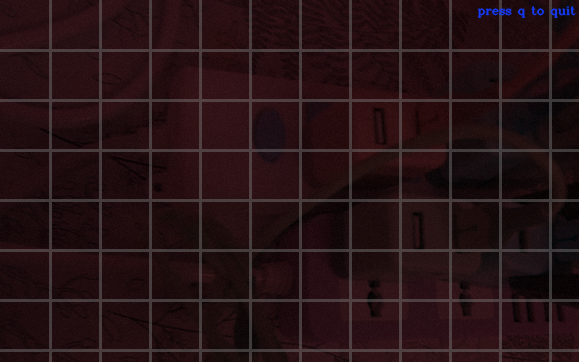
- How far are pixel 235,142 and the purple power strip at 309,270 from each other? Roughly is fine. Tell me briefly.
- Roughly 0.06 meters in a straight line.
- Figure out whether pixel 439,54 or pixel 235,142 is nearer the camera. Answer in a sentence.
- I'd say pixel 235,142.
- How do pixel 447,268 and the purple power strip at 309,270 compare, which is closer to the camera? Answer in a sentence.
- That's pixel 447,268.
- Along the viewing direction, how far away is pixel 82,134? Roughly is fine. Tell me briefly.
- Close to 0.21 meters.
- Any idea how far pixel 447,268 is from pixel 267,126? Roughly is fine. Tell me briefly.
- Looks like 0.09 meters.
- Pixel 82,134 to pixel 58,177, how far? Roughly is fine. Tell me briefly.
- Looks like 0.02 meters.
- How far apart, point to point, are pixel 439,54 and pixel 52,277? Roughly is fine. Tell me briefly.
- Best guess: 0.23 meters.
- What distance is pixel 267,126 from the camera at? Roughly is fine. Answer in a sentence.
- Its depth is about 0.20 meters.
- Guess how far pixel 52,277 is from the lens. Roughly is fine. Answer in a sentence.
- I'd say 0.19 meters.
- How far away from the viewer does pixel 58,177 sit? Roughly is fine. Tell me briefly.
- Somewhere near 0.20 meters.
